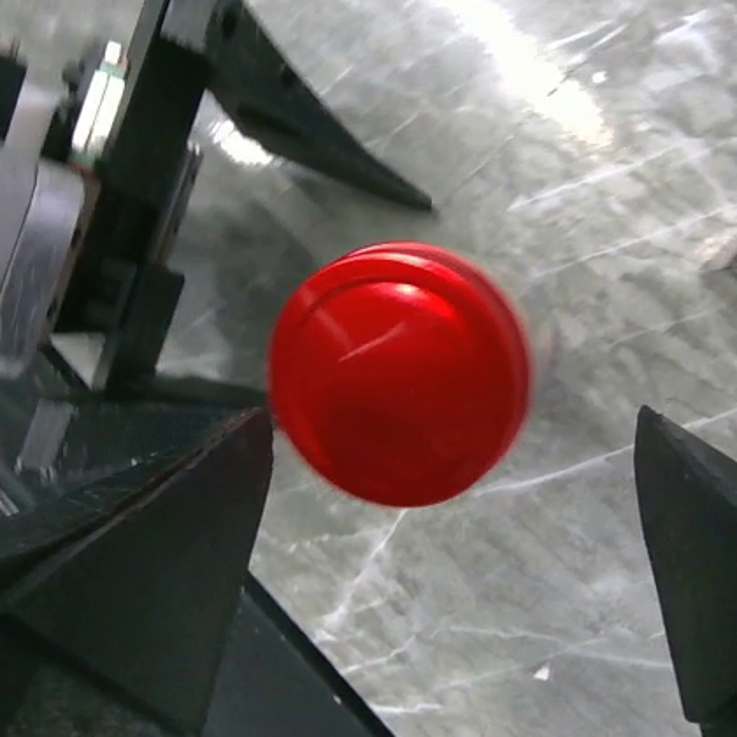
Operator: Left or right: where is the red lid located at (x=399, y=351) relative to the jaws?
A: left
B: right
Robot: A
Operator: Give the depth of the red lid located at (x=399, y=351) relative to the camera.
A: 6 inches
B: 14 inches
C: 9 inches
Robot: A
